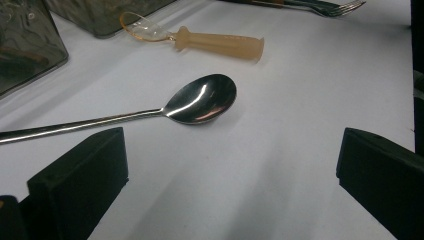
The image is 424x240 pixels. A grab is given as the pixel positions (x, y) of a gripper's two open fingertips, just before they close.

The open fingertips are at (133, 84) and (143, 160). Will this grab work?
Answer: No

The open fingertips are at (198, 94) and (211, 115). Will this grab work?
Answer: No

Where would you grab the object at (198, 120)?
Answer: [[175, 83], [239, 117]]

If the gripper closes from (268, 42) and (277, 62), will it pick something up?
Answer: No

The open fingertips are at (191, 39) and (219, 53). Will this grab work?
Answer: No

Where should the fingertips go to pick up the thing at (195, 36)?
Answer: [[201, 29], [206, 65]]

